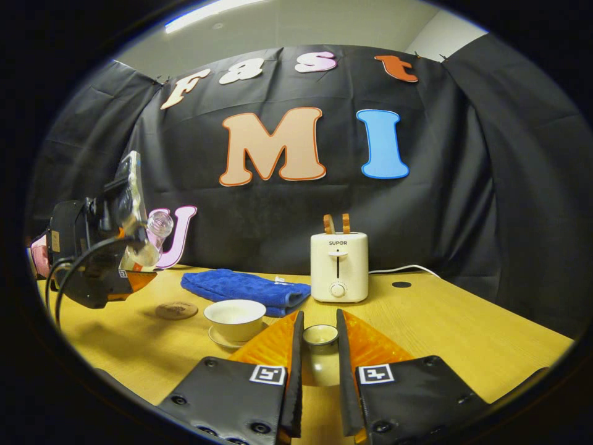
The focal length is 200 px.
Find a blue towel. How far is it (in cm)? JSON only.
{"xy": [218, 285], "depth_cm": 42.3}
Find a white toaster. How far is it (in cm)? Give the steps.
Position in the image: (339, 249)
Endpoints: (311, 267), (367, 267)
Size in the image = 367 - 311 = 56 px
Actual size ≈ 12.5 cm
Distance from the camera = focal length * actual size / size in the image = 200 * 12.5 / 56 = 44.6 cm
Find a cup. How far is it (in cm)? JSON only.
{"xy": [235, 316], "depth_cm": 25.7}
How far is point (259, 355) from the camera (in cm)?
7.5
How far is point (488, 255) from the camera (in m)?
0.492
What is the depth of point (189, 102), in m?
0.644
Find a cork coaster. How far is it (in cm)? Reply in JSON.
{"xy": [177, 309], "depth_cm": 29.4}
